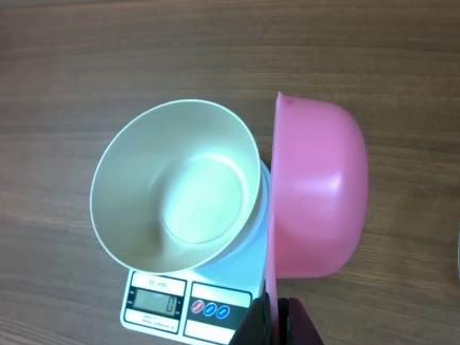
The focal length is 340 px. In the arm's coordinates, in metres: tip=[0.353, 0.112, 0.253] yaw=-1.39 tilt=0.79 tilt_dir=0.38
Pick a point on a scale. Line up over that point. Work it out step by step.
Scale: at (186, 306)
Spot straight below the gripper: (330, 311)
Offset right in the image ≈ -0.148 m
Offset up in the image ≈ 0.004 m
Image right, in the arm's axes = (cos(yaw), sin(yaw)) = (cos(-1.39), sin(-1.39)) = (0.180, -0.984)
Image up, in the arm's axes = (-sin(yaw), cos(yaw)) = (0.984, 0.180)
Move = offset right × image right + offset up × image up = -0.148 × (0.180, -0.984) + 0.004 × (0.984, 0.180) = (-0.023, 0.146) m
Target = tip + move = (0.353, 0.112) + (-0.023, 0.146) = (0.330, 0.258) m
Length of the move = √((-0.023)² + 0.146²) = 0.148 m
Lined up to begin with (within 0.02 m)? 0.148 ≥ 0.02, so no
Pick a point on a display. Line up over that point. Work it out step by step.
Display: at (157, 302)
Spot straight below the gripper: (330, 311)
Offset right in the image ≈ -0.181 m
Offset up in the image ≈ 0.008 m
Image right, in the arm's axes = (cos(yaw), sin(yaw)) = (cos(-1.39), sin(-1.39)) = (0.180, -0.984)
Image up, in the arm's axes = (-sin(yaw), cos(yaw)) = (0.984, 0.180)
Move = offset right × image right + offset up × image up = -0.181 × (0.180, -0.984) + 0.008 × (0.984, 0.180) = (-0.025, 0.180) m
Target = tip + move = (0.353, 0.112) + (-0.025, 0.180) = (0.328, 0.292) m
Length of the move = √((-0.025)² + 0.180²) = 0.182 m
Lined up to begin with (within 0.02 m)? 0.182 ≥ 0.02, so no
